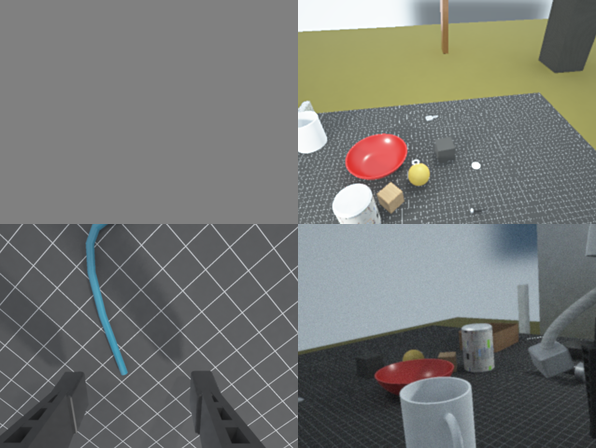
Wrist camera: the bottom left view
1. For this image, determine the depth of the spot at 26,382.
136 mm.
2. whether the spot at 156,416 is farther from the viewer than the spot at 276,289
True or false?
True.
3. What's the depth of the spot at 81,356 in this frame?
131 mm.
